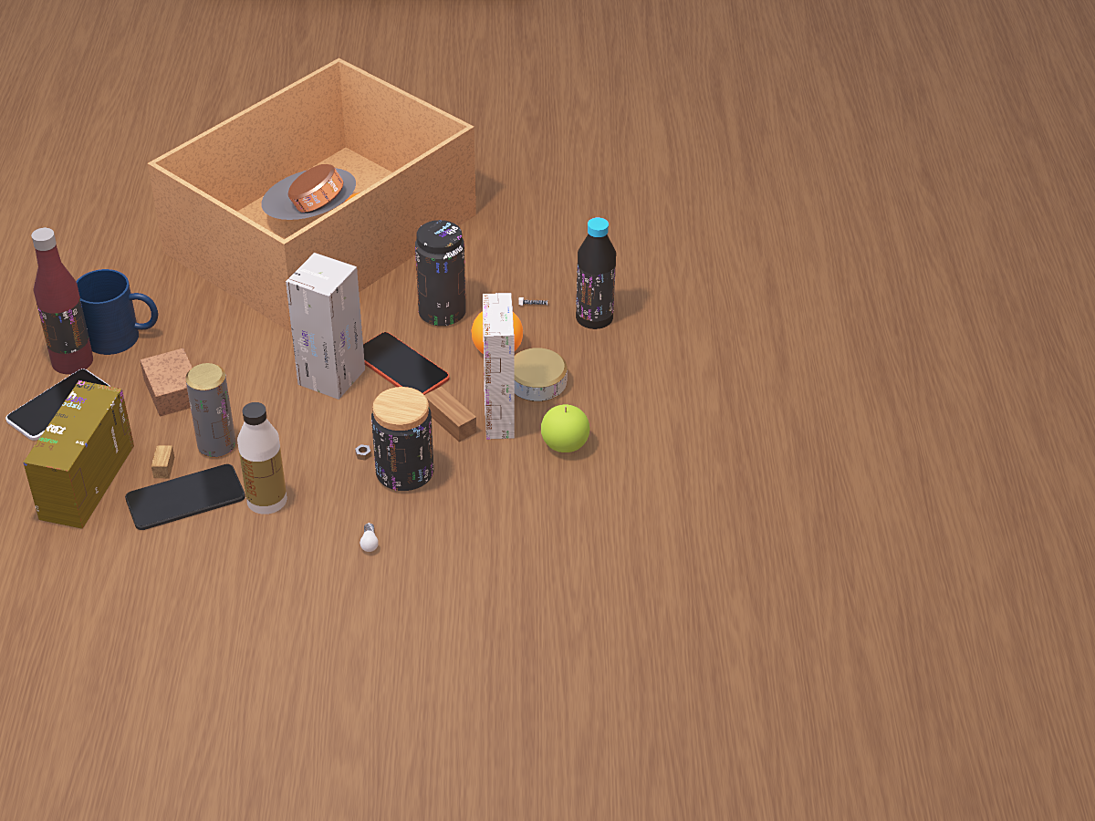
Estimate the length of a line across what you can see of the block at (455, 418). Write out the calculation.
Physical size ≈ 8.9 cm
Opposite edges: (427, 393), (472, 433)
Apparent size = √((472 - 427)² + (433 - 393)²) = 60 px
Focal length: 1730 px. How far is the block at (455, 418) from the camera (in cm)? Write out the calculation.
Distance = focal length · physical size / apparent size = 1730 · 8.9 / 60 = 256.6 cm
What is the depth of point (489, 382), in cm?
234.0
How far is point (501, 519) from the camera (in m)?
2.300
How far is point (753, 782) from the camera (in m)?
1.999
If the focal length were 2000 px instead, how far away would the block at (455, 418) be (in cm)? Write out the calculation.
Distance = focal length · physical size / apparent size = 2000 · 8.9 / 60 = 296.7 cm
